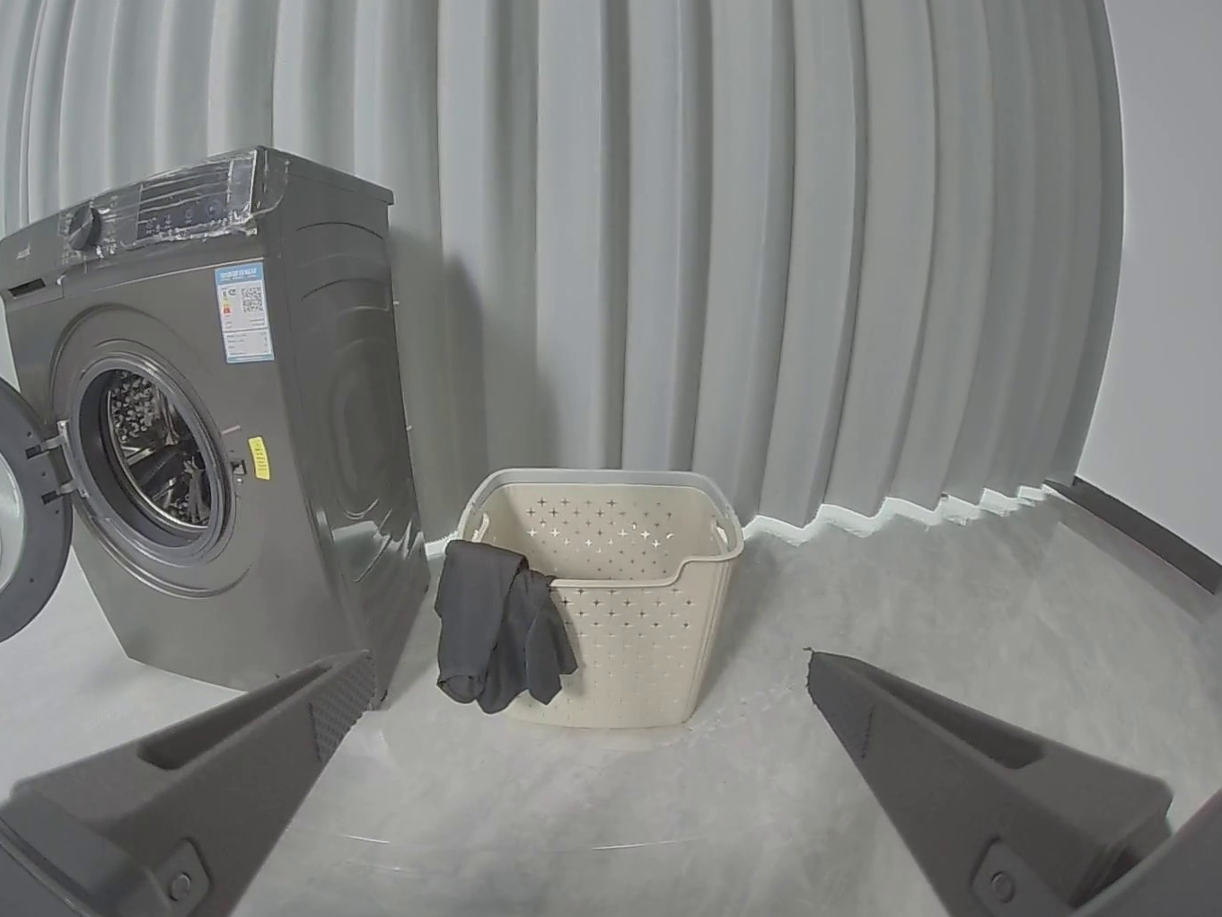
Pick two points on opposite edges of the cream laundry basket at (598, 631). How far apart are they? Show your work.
True size ≈ 42.5 cm
Edges: (596, 726), (602, 470)
Size in pixels = √((602 − 596)² + (726 − 470)²) = 256 px
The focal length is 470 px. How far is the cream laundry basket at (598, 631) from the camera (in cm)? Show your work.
Distance from the camera = focal length × true size / size in pixels = 470 × 42.5 / 256 = 78.0 cm
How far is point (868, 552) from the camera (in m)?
1.110
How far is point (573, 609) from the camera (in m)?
0.595
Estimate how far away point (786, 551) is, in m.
1.147
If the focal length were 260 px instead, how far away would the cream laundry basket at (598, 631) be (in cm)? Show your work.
Distance from the camera = focal length × true size / size in pixels = 260 × 42.5 / 256 = 43.2 cm
